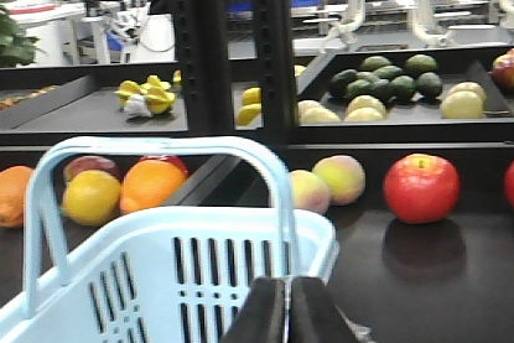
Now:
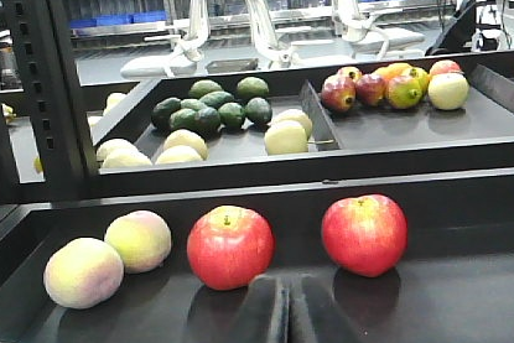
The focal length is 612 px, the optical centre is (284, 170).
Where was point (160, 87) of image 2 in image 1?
[335, 61]
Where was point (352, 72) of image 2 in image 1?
out of view
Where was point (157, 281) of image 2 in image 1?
[353, 214]
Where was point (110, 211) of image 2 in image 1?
[314, 154]
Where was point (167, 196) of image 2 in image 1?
[361, 145]
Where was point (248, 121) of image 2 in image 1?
[418, 94]
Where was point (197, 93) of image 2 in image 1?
[369, 67]
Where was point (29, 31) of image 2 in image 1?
[264, 1]
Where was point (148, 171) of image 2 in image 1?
[341, 126]
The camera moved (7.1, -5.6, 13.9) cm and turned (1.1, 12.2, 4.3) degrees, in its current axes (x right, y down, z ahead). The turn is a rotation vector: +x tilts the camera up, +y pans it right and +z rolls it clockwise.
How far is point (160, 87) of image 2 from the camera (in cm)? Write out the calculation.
Match in image 1: (335, 61)
Lens distortion: small
Without the rotation = (335, 61) rotated by (-1.1, -12.2, -4.3) degrees = (196, 74)
Parallax in x = 196 - 160 = 36 px
Pixels from centre = 196 - 284 = -88 px
Depth = (focal length * move right - pixels from centre * move ahead) / parallax = (612 * 7.1 - (-88) * 13.9) / 36 = (4345.2 - (-1223.2)) / 36 = 5568.4 / 36 = 154.7 cm
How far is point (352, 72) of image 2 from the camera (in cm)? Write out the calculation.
Match in image 1: out of view, so can't triangulate
Estimated depth ~ 147.5 cm
